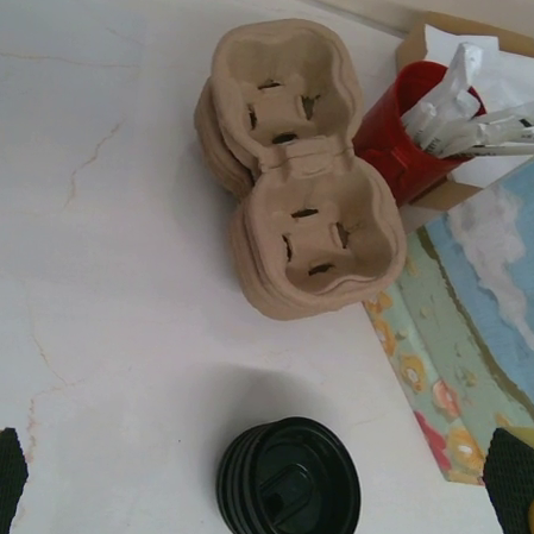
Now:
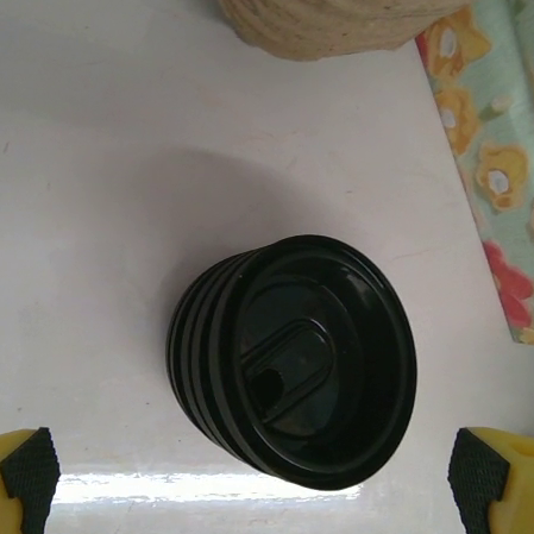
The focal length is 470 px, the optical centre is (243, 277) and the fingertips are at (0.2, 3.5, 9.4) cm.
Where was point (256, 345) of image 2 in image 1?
[267, 479]
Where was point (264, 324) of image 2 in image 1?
[272, 466]
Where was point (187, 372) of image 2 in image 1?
[230, 495]
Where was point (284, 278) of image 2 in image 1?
[284, 440]
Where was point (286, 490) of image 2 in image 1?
out of view
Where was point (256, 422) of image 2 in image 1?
[269, 523]
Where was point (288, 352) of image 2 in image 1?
[285, 484]
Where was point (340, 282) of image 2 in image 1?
[314, 443]
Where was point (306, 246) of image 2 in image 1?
[295, 423]
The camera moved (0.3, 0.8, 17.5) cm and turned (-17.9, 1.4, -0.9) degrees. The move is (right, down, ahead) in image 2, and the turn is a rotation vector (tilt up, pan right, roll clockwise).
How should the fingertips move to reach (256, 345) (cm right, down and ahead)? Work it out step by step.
Match in image 1: (267, 479)
Lens distortion: small, but there's too little parallax to triangulate reliably
Depth by eye ≈ 18.1 cm
Right of the camera = (x - centre x) * depth / focal length = (256 - 243) * 18.1 / 470 = 0.5 cm
Down from the camera = (y - centre y) * depth / focal length = (345 - 277) * 18.1 / 470 = 2.6 cm
Offset = (right, down, depth) - fingertips = (0.5, 2.6, 18.1) - (0.2, 3.5, 9.4) = (0.3, -0.9, 8.7) cm
Between the fingers? no
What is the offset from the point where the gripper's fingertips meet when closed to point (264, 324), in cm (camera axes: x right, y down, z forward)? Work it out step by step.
Match in image 1: (272, 466)
Lens distortion: small, but there's too little parallax to triangulate reliably
Depth by eye ≈ 18.5 cm
Right of the camera = (x - centre x) * depth / focal length = (264 - 243) * 18.5 / 470 = 0.8 cm
Down from the camera = (y - centre y) * depth / focal length = (324 - 277) * 18.5 / 470 = 1.9 cm
Offset = (right, down, depth) - fingertips = (0.8, 1.9, 18.5) - (0.2, 3.5, 9.4) = (0.6, -1.6, 9.1) cm
Between the fingers? no
